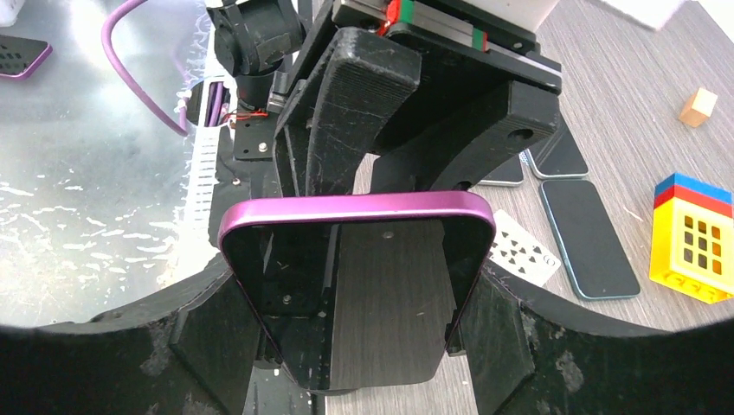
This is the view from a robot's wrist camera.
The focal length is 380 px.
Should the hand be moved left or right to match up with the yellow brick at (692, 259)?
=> Right.
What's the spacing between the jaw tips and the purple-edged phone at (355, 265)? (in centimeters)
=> About 4.6 cm.
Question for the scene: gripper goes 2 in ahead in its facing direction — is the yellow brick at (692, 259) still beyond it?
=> Yes.
